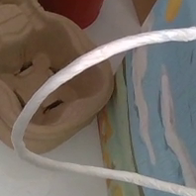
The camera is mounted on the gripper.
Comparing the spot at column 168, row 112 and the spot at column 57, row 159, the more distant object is the spot at column 57, row 159.
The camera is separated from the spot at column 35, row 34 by 0.347 m.
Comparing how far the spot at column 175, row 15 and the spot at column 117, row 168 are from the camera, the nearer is the spot at column 175, row 15.
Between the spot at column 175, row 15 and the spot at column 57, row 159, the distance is 0.237 m.
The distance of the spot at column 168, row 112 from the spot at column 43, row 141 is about 0.139 m.
